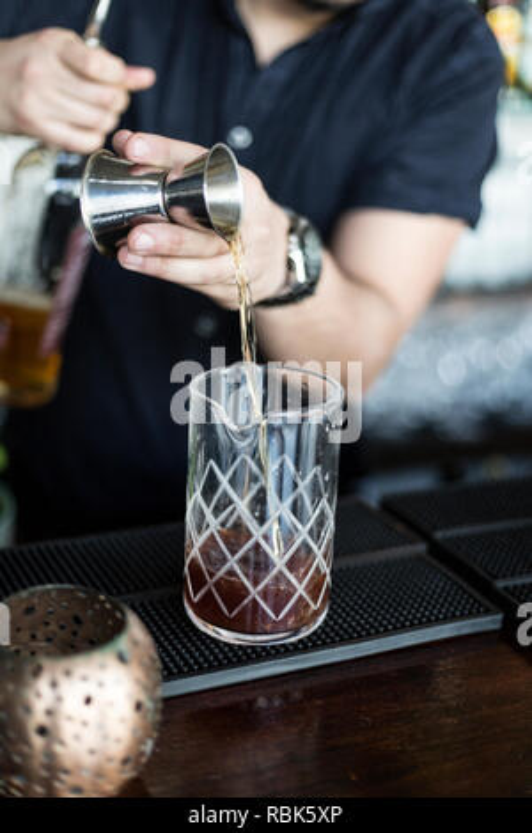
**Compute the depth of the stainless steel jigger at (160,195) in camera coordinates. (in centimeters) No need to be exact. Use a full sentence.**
The range from the camera to the stainless steel jigger at (160,195) is 88 cm.

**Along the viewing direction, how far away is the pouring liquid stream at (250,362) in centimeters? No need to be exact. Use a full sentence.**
By my estimate, the pouring liquid stream at (250,362) is 94 cm from the camera.

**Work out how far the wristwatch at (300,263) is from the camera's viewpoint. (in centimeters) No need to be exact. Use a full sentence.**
The distance between the lens and the wristwatch at (300,263) is 111 cm.

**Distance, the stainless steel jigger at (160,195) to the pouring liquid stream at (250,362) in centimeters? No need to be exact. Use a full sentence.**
As the crow flies, the stainless steel jigger at (160,195) to the pouring liquid stream at (250,362) is 13 cm.

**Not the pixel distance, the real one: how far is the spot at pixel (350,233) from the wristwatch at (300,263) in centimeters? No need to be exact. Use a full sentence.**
The Euclidean distance from the spot at pixel (350,233) to the wristwatch at (300,263) measures 24 cm.

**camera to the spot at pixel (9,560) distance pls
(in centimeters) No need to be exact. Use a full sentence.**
By my estimate, the spot at pixel (9,560) is 100 cm from the camera.

